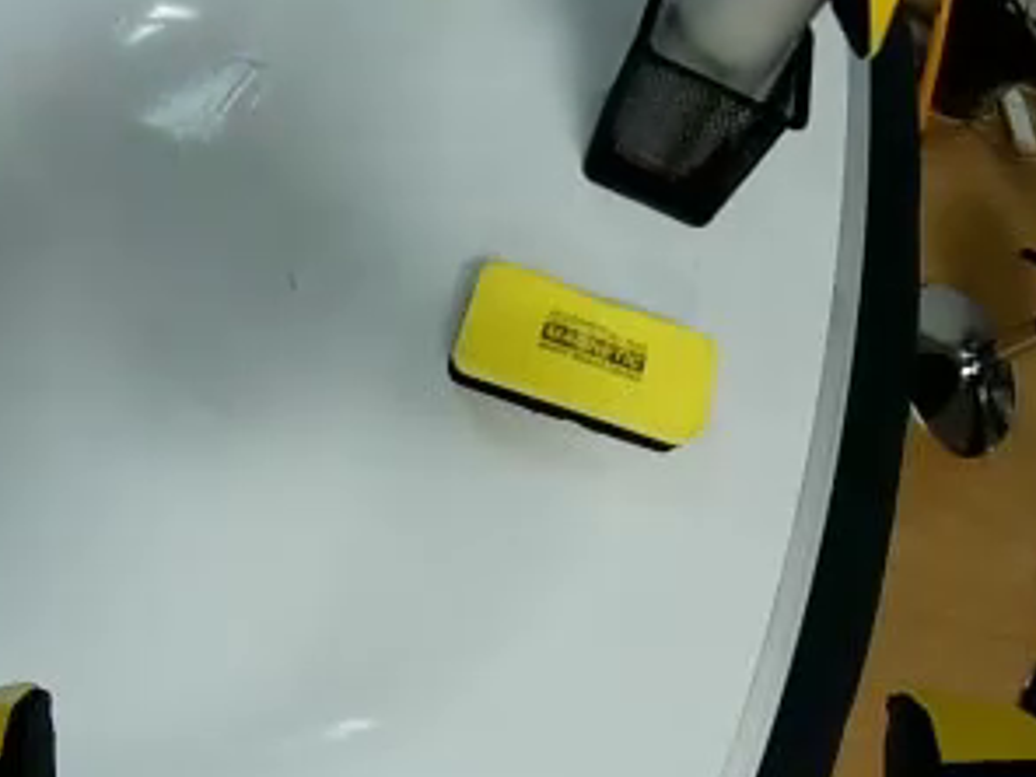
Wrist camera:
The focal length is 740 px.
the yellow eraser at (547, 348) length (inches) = 4.2
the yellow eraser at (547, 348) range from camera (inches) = 11.8
